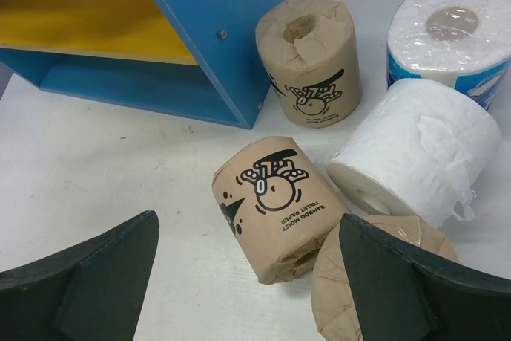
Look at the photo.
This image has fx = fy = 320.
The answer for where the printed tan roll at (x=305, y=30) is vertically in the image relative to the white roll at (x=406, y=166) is up.
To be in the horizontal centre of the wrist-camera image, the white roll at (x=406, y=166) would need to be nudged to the left.
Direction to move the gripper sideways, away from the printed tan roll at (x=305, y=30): left.
